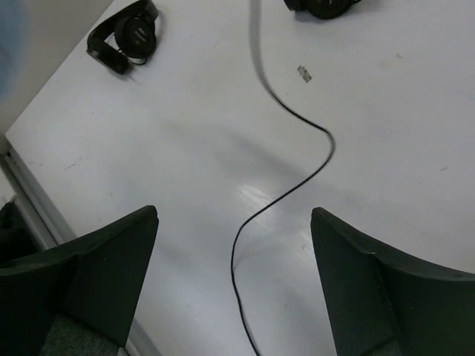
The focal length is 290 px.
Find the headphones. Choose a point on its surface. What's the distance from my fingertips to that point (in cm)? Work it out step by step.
Where the fingertips would meet: at (232, 213), depth ≈ 14.9 cm
Headphones: at (132, 25), depth ≈ 49.8 cm
Ahead = object depth - fingertip depth = 49.8 - 14.9 = 34.9 cm
Right of the fingertips ≈ -18.7 cm
Down from the fingertips ≈ -27.9 cm
Straight-line distance = √(ahead² + right² + down²) = √(34.9² + (-18.7)² + (-27.9)²) = 48.4 cm
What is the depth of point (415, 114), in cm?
31.7
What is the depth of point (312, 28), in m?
0.415
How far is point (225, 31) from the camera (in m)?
0.483
